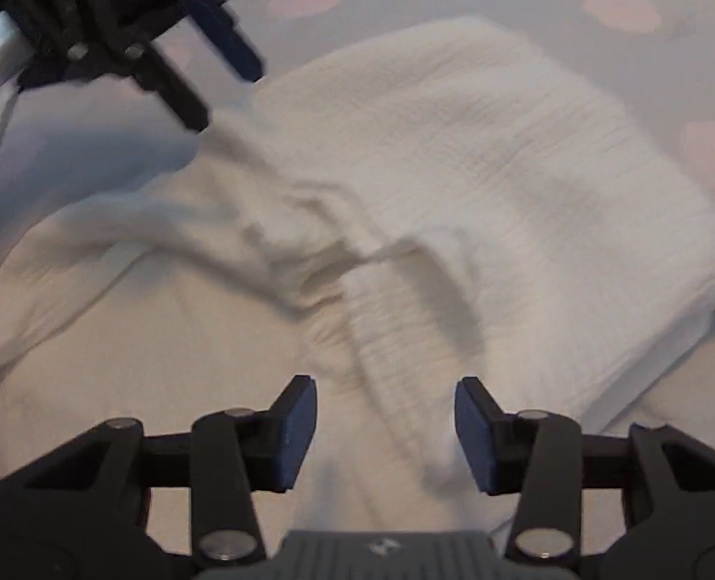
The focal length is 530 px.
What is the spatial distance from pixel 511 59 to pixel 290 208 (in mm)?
162

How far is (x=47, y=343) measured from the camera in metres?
0.29

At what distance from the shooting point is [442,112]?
292mm

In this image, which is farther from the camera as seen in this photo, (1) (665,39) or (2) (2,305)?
(1) (665,39)

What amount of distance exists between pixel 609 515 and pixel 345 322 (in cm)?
15.3

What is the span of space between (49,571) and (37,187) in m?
0.41

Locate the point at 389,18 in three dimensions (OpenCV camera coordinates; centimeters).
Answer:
(2.4, -22.1, 40.3)

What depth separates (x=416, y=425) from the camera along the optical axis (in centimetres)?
23.2

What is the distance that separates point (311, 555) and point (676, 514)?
46 millimetres

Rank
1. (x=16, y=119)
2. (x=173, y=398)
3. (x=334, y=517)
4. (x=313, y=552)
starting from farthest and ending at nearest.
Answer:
(x=16, y=119) > (x=173, y=398) > (x=334, y=517) > (x=313, y=552)

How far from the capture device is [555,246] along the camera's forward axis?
0.803 ft

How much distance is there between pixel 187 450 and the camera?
0.09 meters

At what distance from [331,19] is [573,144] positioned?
0.826 ft

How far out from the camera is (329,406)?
0.814ft

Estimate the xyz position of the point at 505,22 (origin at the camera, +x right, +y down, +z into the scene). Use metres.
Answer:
(0.117, -0.214, 0.385)

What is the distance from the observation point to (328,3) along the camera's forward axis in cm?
42.8

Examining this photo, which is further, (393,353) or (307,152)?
(307,152)

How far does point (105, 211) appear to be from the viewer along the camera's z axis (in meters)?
0.29

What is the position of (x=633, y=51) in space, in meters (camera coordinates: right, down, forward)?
(0.215, -0.186, 0.355)

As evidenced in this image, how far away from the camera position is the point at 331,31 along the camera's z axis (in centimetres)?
40.3

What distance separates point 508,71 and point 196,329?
0.23m

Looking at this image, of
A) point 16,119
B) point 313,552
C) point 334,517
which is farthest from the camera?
point 16,119
